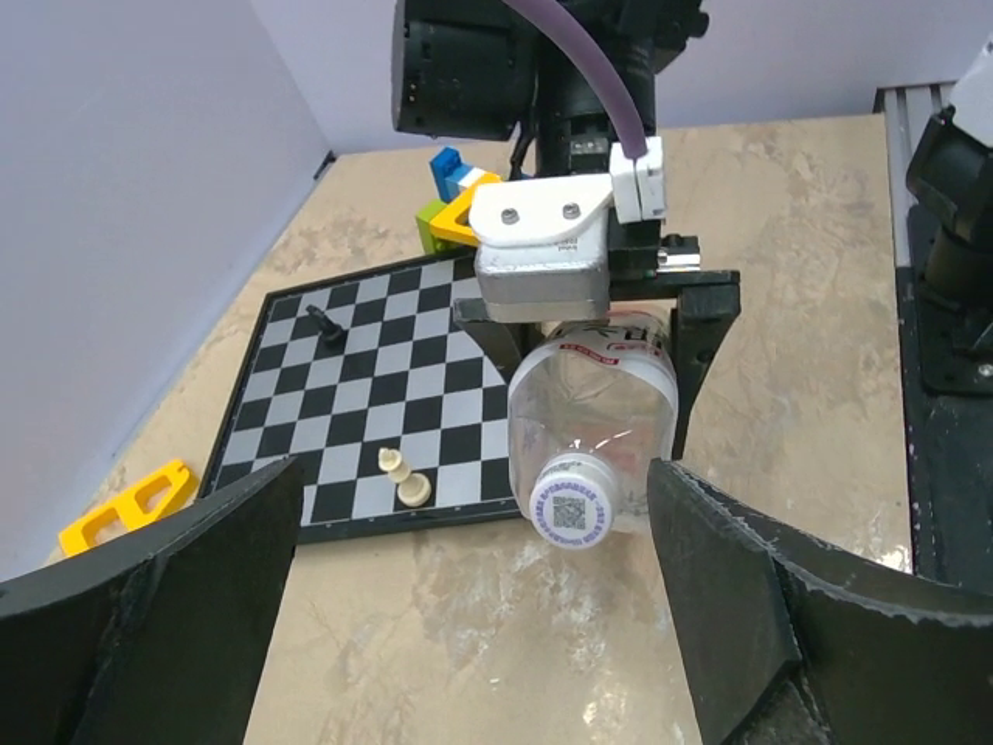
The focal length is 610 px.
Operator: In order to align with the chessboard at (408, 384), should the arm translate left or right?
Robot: Left.
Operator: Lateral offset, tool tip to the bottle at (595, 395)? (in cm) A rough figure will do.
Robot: Roughly 4 cm to the right for the bottle at (595, 395).
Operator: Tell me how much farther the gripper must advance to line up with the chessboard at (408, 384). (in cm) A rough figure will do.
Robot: 28 cm or so.
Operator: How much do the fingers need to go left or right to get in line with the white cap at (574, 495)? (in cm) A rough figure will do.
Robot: 3 cm to the right to line up with the white cap at (574, 495).
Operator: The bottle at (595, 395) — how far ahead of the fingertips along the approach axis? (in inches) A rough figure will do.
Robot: Still 3 in.
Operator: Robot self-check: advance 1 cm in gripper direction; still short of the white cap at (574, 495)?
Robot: yes
